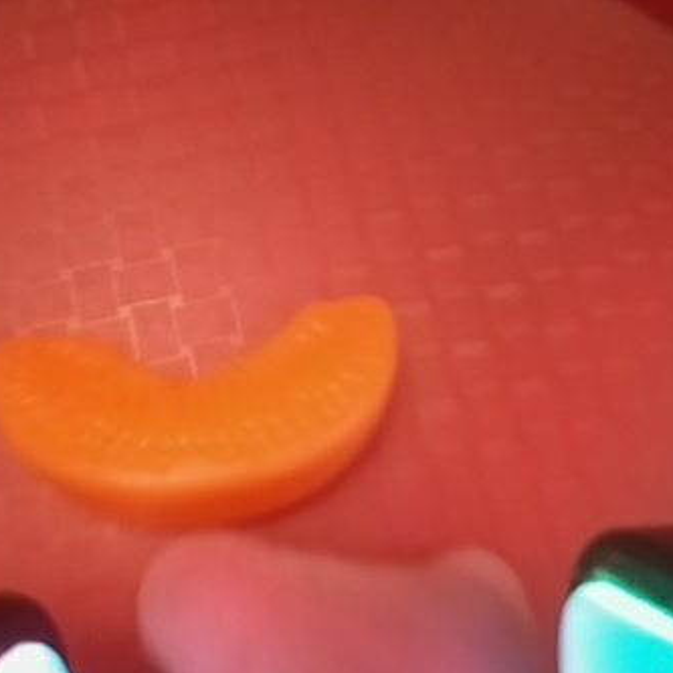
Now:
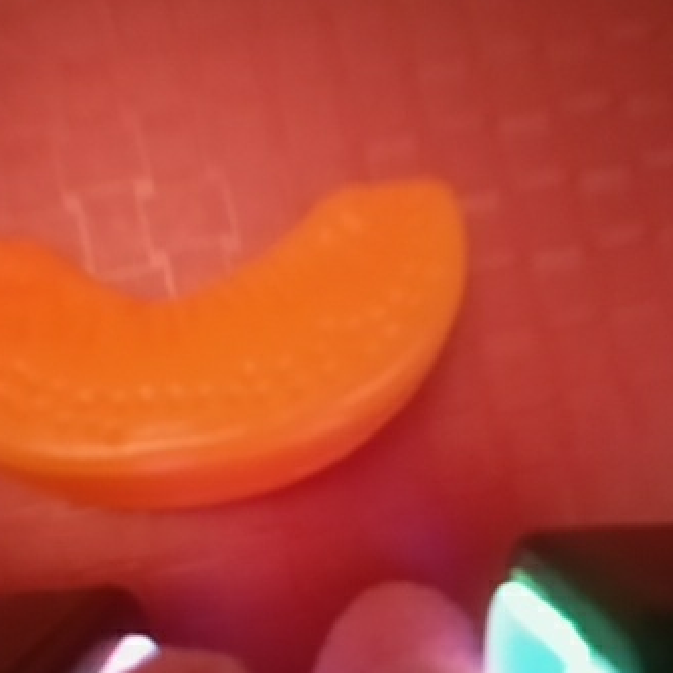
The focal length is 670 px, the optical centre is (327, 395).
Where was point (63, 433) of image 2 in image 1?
[127, 468]
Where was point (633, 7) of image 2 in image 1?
[524, 166]
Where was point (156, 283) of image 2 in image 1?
[186, 369]
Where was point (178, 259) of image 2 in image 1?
[202, 351]
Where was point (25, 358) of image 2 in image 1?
[100, 419]
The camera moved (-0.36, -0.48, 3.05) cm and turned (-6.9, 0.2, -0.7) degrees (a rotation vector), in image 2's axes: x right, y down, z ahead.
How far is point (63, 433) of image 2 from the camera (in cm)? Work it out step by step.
In image 1: (127, 468)
Lens distortion: small
Corrected for the turn = (127, 468) rotated by (6.9, -0.2, 0.7) degrees = (125, 385)
Disparity in x = 125 − 63 = 62 px
Pixels from centre = 125 − 327 = -202 px
Depth = (focal length × move right − pixels from centre × move ahead) ÷ disparity = (670 × (-0.36) − (-202) × 3.05) ÷ 62 = (-241.2 − (-616.1)) ÷ 62 = 374.9 ÷ 62 = 6.0 cm
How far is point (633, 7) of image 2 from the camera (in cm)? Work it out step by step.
In image 1: (524, 166)
Lens distortion: too large to triangulate
Depth ≈ 8.1 cm
